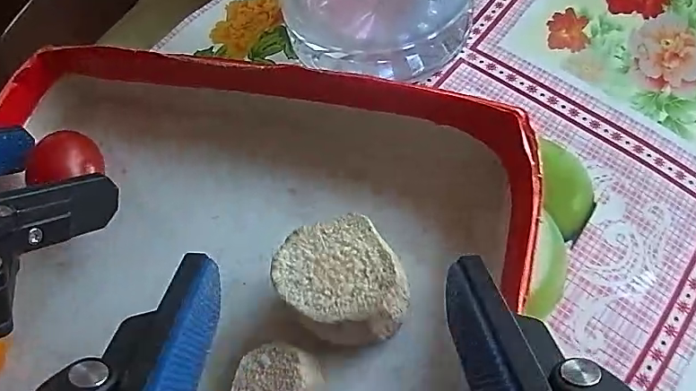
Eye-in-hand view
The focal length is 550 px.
Looking at the picture, what's the actual width of the round tan slice at column 332, row 270? Answer in a sentence.
It's about 3.0cm across.

what is distance of the green fruit at column 566, row 178 to the camera
Answer in a sentence.
It's roughly 17.6cm from the lens.

Please compute the straight-line distance between the green fruit at column 566, row 178 and the round tan slice at column 332, row 270. Tell me briefly.
Looks like 9.0cm.

how far away is the round tan slice at column 332, row 270 from the camera in this shot
Answer in a sentence.
That's 14.0cm.

